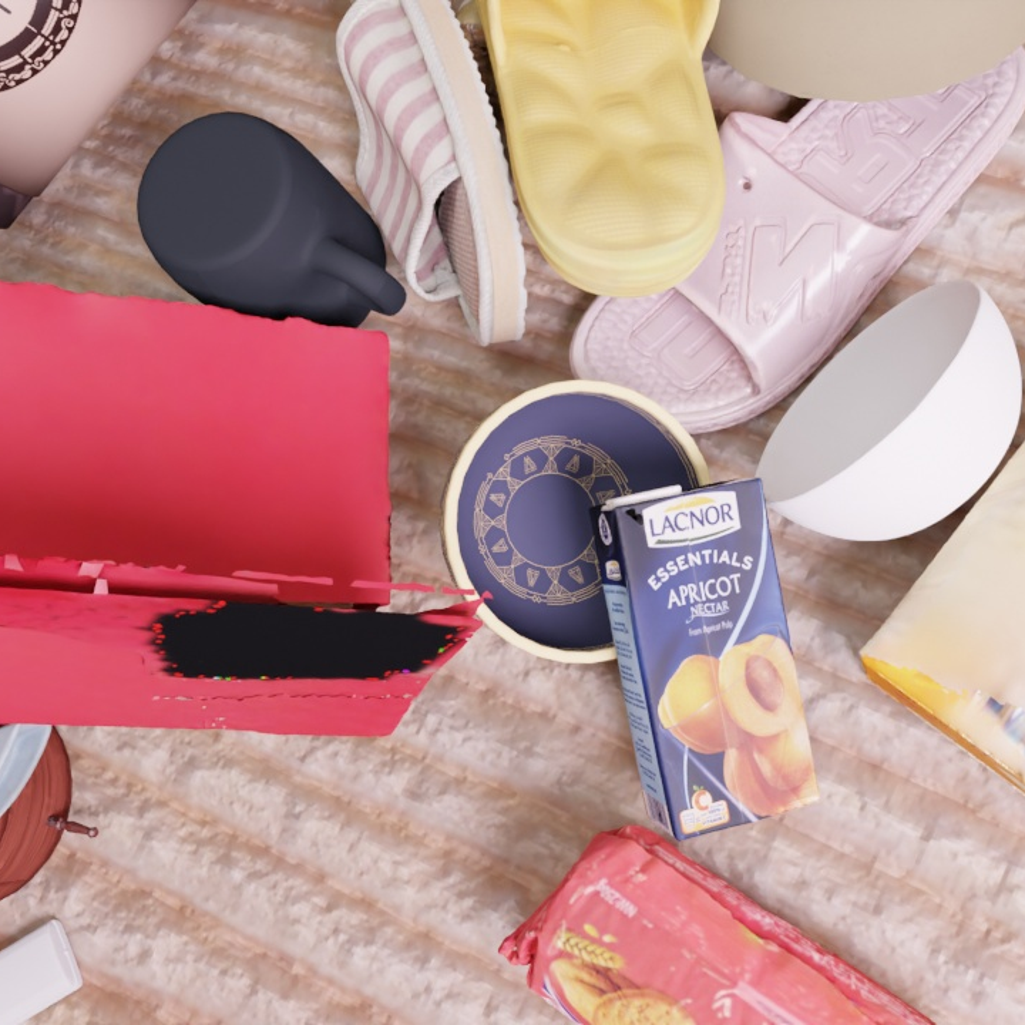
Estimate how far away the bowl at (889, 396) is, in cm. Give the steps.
Edges: (782, 516), (995, 304)
Real size ≈ 11.7 cm
Apparent size = √((995 − 782)² + (516 − 304)²) = 301 px
Focal length ≈ 1310 px
Depth = focal length × real size / apparent size = 1310 × 11.7 / 301 = 50.9 cm
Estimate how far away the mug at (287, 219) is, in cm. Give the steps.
Edges: (167, 137), (356, 326)
Real size ≈ 12.2 cm
Apparent size = √((356 − 167)² + (326 − 137)²) = 267 px
Depth = focal length × real size / apparent size = 1310 × 12.2 / 267 = 59.9 cm
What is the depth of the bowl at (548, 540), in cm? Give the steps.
Edges: (628, 389), (496, 634)
Real size ≈ 11.6 cm
Apparent size = √((628 − 496)² + (634 − 389)²) = 278 px
Depth = focal length × real size / apparent size = 1310 × 11.6 / 278 = 54.7 cm
